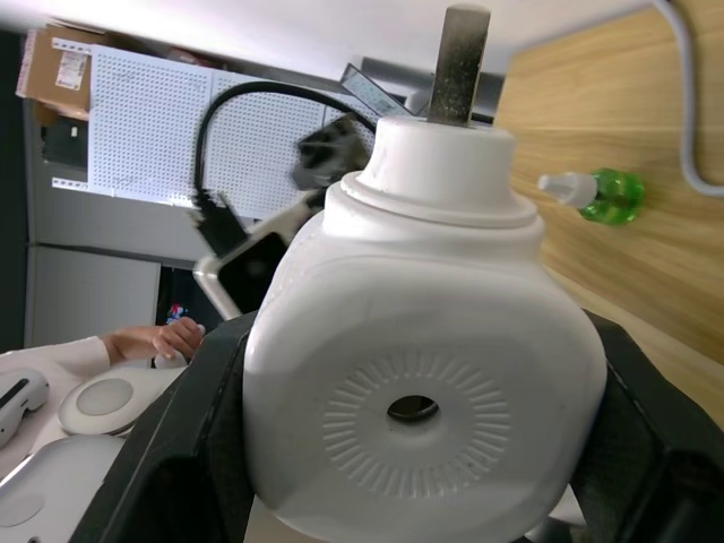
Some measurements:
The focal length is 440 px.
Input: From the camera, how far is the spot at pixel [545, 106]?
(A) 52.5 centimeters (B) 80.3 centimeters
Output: A
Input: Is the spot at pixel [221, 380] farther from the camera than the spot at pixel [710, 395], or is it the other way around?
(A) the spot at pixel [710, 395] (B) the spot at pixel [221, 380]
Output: A
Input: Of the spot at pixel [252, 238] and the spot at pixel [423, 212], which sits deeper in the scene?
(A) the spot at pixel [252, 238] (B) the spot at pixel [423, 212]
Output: A
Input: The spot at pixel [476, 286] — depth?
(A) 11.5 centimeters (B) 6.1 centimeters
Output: B
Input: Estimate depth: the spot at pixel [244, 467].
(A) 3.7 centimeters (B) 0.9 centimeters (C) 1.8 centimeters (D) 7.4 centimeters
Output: D
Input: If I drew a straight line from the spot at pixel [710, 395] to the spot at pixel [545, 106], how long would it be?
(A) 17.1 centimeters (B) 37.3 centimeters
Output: B
